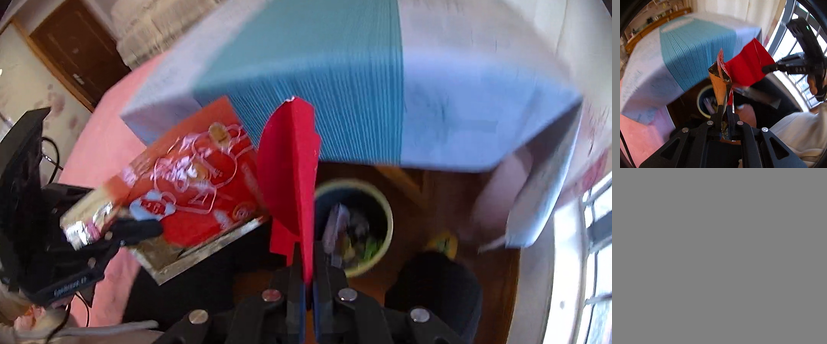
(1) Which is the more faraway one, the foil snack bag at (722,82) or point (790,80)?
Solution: Depth comparison of the foil snack bag at (722,82) and point (790,80): the farther is point (790,80).
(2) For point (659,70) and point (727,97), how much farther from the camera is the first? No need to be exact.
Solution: Along the optical axis, point (659,70) is offset behind point (727,97) by 2 cm.
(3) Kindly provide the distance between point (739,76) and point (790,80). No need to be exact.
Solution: A straight line from point (739,76) to point (790,80) would be 71 cm long.
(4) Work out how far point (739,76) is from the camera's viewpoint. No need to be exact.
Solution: Point (739,76) lies at roughly 20 cm from the camera.
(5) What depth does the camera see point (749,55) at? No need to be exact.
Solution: From where the picture was taken, point (749,55) is about 17 cm away.
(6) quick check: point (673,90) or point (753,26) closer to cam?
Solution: Of point (673,90) and point (753,26), the one in front from the camera's view is point (673,90).
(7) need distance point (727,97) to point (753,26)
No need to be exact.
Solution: distance from point (727,97) to point (753,26) is roughly 34 cm
